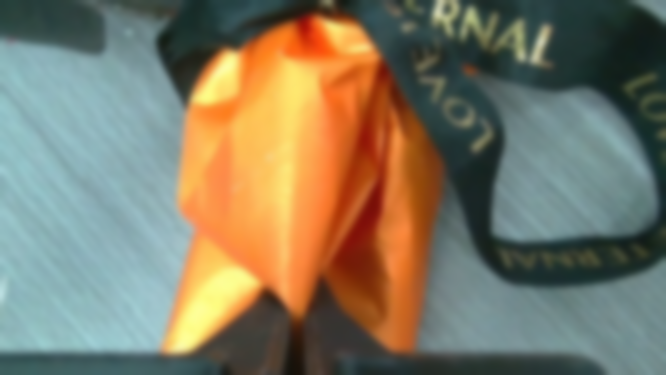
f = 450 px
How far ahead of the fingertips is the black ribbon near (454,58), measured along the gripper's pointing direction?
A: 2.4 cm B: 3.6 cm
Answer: B
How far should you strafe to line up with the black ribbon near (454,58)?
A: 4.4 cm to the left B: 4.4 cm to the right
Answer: B
